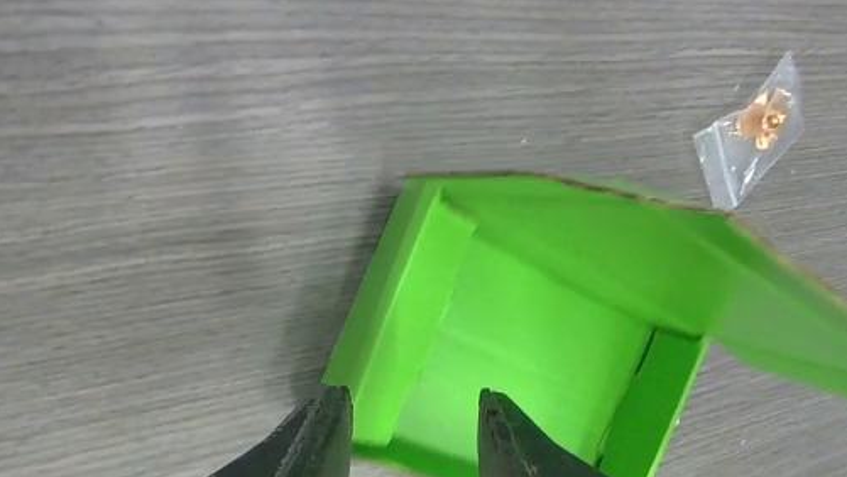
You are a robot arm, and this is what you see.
the green box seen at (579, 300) forward offset from the gripper tips along the tool axis: 8.4 centimetres
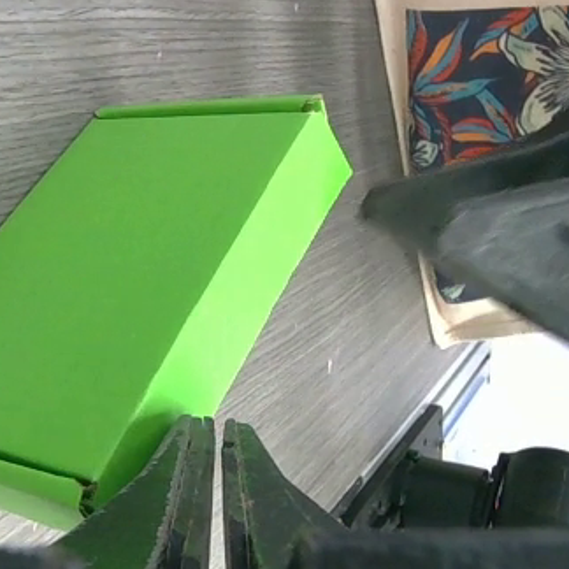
the green box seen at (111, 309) forward offset from the gripper tips along the tool axis: 2.8 centimetres
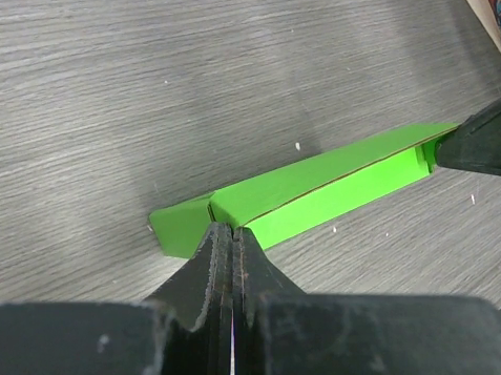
the green box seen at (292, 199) forward offset from the gripper tips along the tool axis: 1.1 centimetres
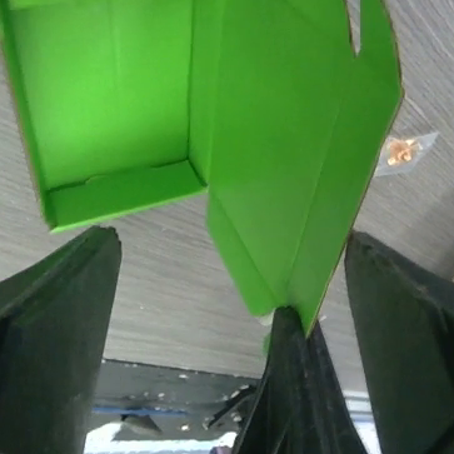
the green box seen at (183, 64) forward offset from the gripper tips along the tool axis: 10.5 centimetres
